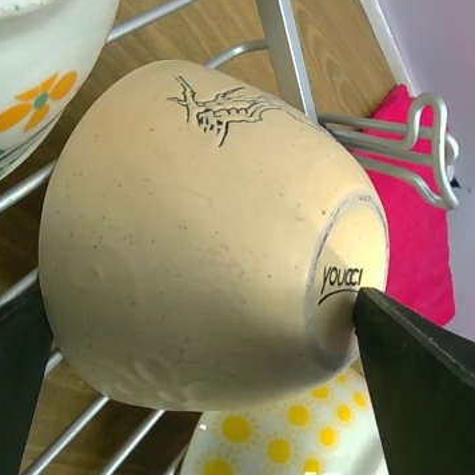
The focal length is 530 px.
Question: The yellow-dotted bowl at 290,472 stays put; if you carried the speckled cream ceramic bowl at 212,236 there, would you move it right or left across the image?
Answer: right

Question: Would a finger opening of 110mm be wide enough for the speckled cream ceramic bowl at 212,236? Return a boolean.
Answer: true

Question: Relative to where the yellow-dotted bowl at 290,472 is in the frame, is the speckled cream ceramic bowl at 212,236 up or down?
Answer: up

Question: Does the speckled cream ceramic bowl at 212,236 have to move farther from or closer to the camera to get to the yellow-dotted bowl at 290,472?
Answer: farther

